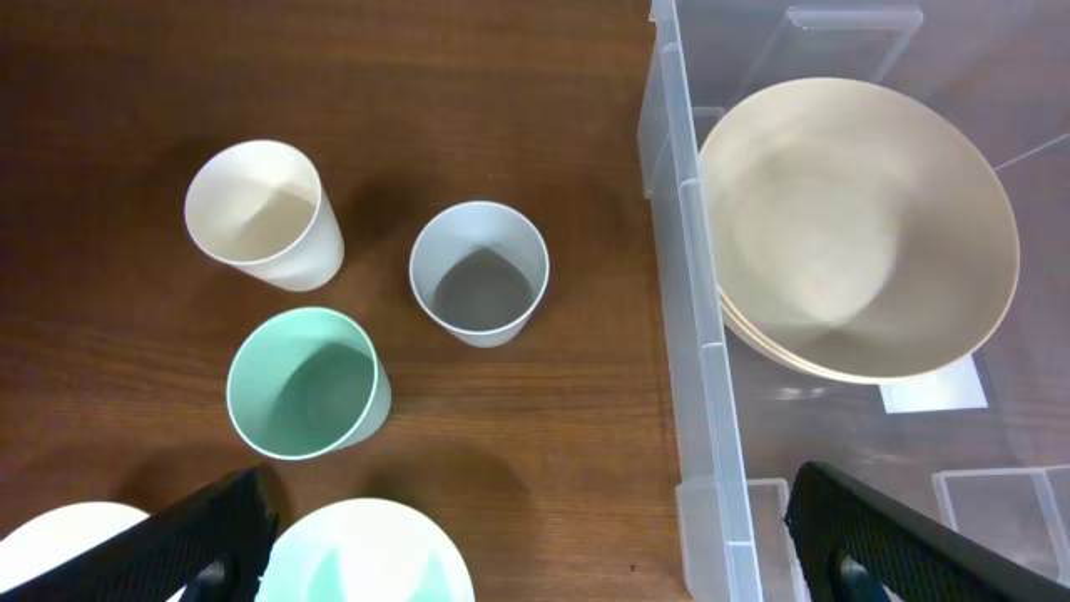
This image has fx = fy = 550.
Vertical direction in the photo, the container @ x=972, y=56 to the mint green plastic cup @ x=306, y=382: down.
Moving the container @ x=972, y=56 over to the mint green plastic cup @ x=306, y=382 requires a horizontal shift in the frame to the left.
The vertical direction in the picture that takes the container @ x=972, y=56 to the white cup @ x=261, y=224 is down.
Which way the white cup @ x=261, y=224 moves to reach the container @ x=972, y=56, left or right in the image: right.
